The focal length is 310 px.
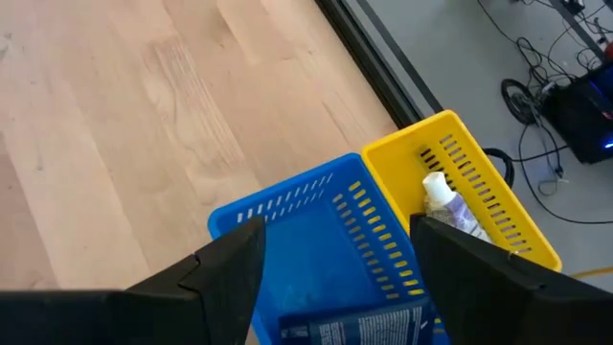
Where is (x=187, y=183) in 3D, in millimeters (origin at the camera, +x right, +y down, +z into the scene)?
(-90, 7, 228)

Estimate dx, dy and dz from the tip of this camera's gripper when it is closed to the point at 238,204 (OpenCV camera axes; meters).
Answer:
(-0.050, -0.001, 0.066)

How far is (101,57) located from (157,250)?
16.3cm

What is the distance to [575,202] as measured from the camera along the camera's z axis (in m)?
1.632

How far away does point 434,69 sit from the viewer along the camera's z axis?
1.701m

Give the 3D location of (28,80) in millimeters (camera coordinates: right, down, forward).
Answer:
(-201, -68, 220)

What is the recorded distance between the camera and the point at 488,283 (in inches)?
2.63

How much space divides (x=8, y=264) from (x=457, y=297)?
236 mm

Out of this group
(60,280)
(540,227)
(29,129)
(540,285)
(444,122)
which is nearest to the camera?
(540,285)

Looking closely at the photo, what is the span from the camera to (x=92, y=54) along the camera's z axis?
0.242m

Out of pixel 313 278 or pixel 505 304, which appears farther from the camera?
pixel 313 278

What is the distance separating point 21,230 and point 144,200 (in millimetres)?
68

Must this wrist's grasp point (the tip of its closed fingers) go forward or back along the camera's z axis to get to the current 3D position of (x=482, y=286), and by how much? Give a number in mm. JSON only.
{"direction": "back", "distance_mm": 40}

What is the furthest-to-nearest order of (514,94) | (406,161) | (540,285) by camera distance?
(514,94) > (406,161) > (540,285)

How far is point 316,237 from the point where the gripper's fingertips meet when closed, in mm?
135

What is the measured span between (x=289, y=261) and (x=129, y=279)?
10.5 centimetres

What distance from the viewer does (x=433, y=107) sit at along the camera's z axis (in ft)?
5.167

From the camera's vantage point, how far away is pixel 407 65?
164.5cm

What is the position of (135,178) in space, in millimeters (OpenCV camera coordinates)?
(-123, 3, 218)

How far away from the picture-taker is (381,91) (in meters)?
0.317

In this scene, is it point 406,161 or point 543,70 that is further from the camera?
point 543,70

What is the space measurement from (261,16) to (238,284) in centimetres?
30.3

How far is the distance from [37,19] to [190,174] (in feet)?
0.564

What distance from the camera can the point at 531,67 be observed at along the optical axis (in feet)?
6.610

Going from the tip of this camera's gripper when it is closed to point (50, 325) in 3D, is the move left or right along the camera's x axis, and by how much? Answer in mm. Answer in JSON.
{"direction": "left", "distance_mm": 40}

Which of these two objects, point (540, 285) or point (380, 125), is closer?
point (540, 285)

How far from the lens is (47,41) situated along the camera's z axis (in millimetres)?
235
